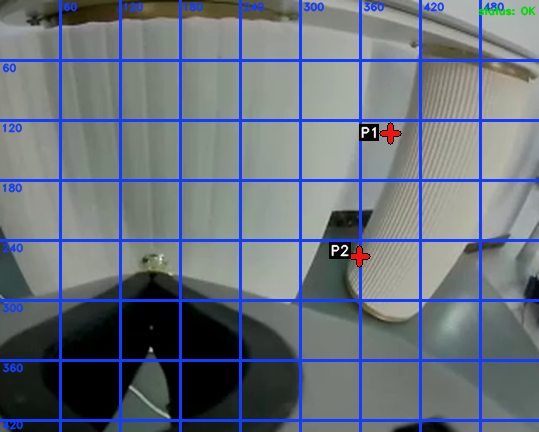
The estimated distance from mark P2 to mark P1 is forty-seven centimetres.
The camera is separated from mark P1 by one hundred one centimetres.
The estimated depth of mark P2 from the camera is ninety-one centimetres.
